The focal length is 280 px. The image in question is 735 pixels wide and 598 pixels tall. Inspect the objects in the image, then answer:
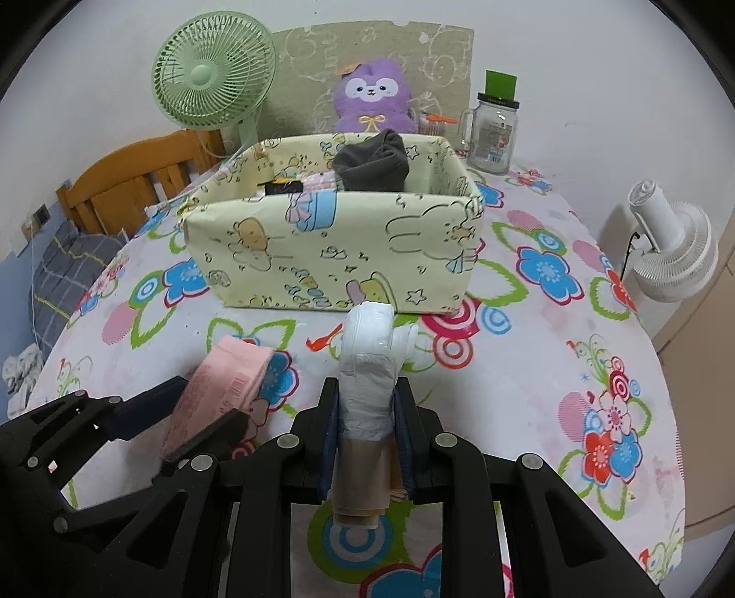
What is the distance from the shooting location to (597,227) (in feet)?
1.797

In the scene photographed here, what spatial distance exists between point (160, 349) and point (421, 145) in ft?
1.012

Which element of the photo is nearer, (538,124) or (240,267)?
(240,267)

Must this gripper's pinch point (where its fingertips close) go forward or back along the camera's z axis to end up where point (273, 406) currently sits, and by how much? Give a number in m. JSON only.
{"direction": "forward", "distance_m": 0.040}

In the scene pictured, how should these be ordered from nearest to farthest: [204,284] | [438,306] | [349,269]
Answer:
[349,269], [438,306], [204,284]

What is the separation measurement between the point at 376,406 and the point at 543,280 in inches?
8.83

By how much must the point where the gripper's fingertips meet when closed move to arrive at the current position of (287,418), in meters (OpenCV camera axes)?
(-0.049, 0.028, 0.035)

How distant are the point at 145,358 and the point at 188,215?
139 millimetres

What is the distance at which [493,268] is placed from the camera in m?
0.248

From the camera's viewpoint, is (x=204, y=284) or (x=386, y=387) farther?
(x=204, y=284)

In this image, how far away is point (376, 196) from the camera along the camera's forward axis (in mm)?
139

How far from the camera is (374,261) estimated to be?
0.171m

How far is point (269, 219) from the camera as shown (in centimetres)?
14.6

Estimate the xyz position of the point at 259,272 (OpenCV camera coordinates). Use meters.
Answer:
(-0.073, -0.029, 0.184)

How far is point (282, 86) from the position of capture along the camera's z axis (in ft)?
1.430

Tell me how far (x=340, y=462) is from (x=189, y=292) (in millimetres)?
231

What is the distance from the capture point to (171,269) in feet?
0.881

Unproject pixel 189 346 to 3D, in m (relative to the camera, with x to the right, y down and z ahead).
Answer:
(-0.145, 0.026, 0.200)

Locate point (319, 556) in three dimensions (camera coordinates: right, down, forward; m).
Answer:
(-0.025, 0.129, 0.109)

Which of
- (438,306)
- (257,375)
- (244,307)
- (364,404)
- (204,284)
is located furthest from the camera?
(204,284)

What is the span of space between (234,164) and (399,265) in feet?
0.578

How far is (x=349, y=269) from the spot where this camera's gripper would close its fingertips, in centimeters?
8.1

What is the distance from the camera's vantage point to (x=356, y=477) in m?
0.095

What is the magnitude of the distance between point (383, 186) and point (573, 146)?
57.2 centimetres

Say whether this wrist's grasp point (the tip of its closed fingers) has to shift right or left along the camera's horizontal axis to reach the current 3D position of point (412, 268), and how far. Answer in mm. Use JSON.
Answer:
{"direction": "right", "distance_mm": 28}

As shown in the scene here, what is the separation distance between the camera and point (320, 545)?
0.113 m

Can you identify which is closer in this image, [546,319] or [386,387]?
[386,387]
